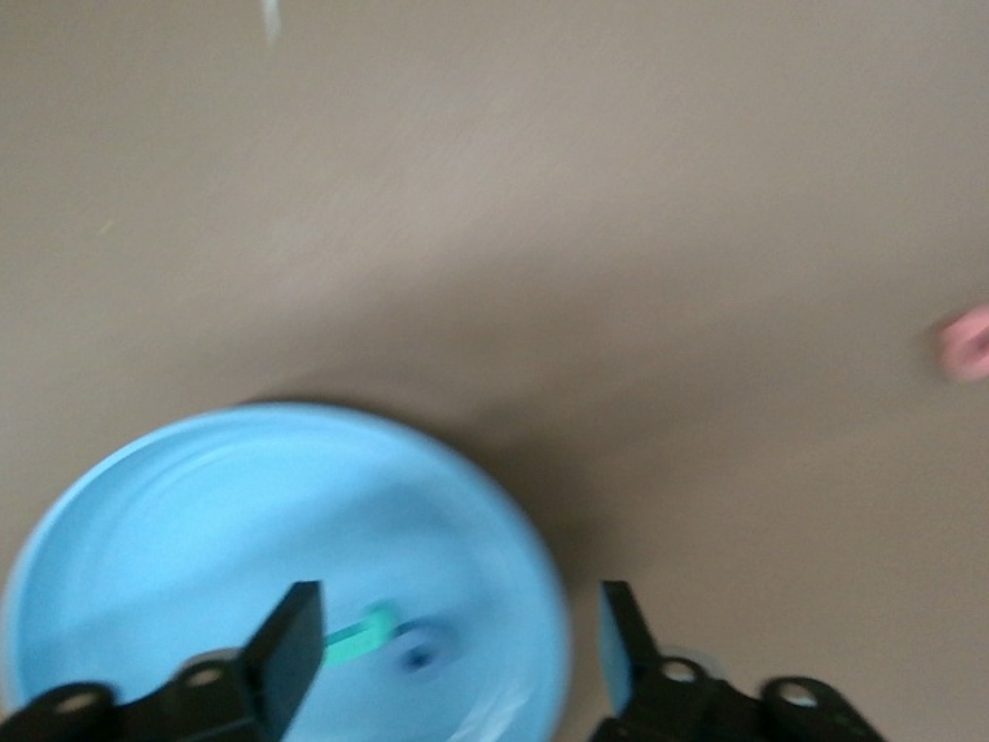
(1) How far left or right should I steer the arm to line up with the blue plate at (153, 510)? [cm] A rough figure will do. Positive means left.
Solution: 11
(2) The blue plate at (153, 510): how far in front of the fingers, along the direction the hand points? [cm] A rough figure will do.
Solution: 5
